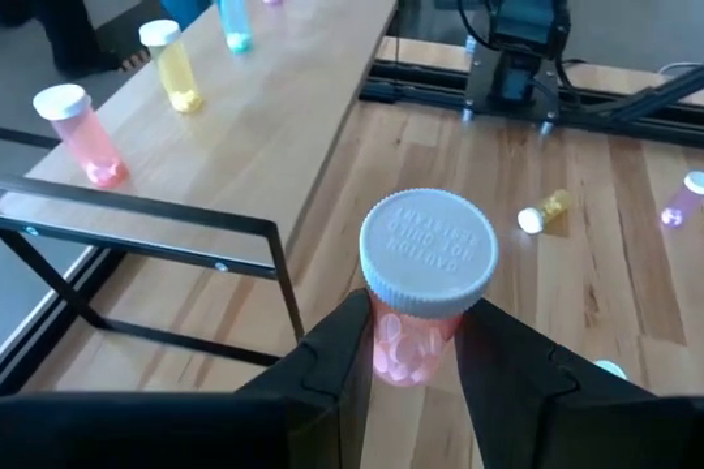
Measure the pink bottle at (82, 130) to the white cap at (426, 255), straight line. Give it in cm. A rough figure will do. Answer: 27cm
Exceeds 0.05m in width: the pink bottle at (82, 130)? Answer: no
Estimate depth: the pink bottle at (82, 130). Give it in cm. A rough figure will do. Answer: 25cm
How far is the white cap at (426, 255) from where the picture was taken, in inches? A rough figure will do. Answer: 3in
